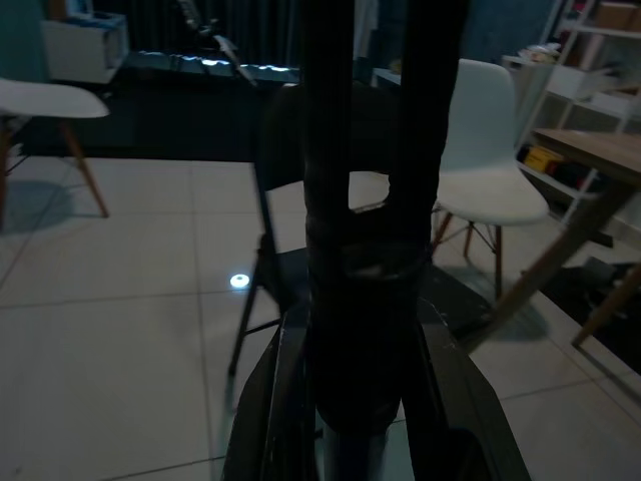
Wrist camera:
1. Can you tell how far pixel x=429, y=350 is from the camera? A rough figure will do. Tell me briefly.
Roughly 8 cm.
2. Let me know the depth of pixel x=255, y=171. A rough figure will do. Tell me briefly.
Roughly 64 cm.
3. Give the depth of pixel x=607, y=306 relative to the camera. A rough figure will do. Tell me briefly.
Looks like 121 cm.
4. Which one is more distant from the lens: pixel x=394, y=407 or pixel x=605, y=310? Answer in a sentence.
That would be pixel x=605, y=310.
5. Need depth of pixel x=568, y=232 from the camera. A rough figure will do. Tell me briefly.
Depth: 77 cm.
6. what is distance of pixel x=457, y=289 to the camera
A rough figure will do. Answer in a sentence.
I'd say 83 cm.
